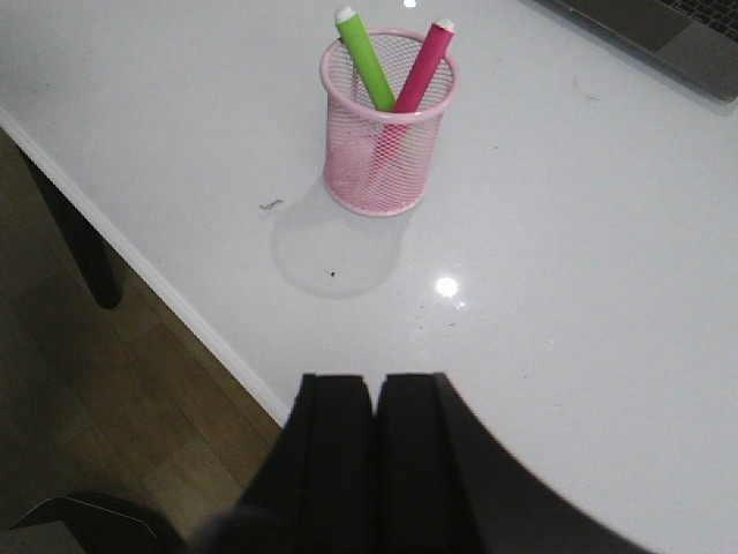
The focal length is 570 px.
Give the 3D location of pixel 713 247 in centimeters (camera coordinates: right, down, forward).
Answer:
(26.4, -1.2, 43.4)

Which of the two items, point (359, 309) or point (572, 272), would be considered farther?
point (572, 272)

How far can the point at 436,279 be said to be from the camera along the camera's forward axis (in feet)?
1.308

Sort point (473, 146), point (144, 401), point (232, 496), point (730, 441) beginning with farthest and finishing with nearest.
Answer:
point (144, 401)
point (232, 496)
point (473, 146)
point (730, 441)

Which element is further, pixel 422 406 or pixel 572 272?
pixel 572 272

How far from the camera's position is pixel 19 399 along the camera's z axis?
3.476ft

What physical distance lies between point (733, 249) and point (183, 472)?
3.007 ft

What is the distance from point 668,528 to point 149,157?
1.393 ft

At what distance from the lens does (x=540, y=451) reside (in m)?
0.338

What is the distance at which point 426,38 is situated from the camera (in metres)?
0.372

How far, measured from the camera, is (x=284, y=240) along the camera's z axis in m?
0.407

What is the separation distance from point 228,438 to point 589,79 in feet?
2.790

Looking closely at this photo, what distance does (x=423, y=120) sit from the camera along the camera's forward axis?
34.7 cm

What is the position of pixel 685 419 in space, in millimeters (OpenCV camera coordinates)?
(199, 97, 356)

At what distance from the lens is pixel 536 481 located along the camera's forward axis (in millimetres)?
79

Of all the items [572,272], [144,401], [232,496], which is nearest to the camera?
[572,272]

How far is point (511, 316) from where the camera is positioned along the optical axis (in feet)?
1.269

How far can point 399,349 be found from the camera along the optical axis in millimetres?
368

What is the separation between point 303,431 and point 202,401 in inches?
41.74

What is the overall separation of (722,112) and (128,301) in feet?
3.528

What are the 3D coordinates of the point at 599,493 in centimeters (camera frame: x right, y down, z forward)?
(13.4, 13.1, 32.8)

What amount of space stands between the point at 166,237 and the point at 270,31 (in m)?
0.247
